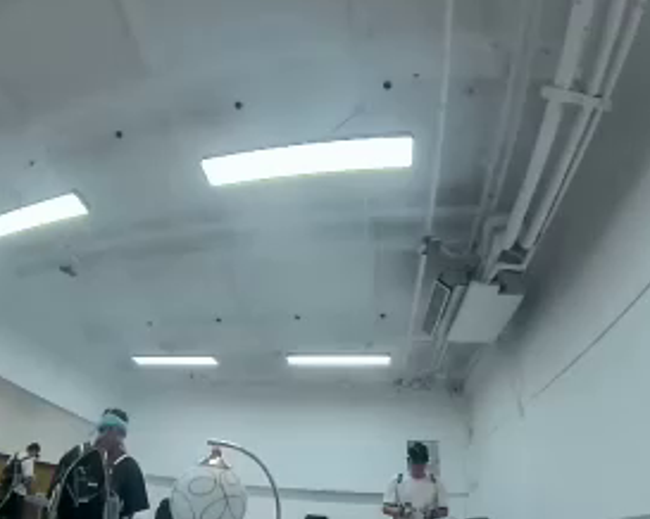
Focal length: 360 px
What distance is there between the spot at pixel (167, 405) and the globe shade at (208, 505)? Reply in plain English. The distance is about 5.68 m.
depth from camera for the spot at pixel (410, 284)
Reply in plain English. Its depth is about 3.88 m.
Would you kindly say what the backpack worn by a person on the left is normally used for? It is normally used for carrying belongings on one's back.
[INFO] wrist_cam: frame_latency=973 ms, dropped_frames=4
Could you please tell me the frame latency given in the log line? The frame latency in the log line is 973 ms.
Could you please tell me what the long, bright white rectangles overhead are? Ceiling lights
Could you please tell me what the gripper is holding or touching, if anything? No gripper is visible in the photo, and nothing can be seen being held by one.
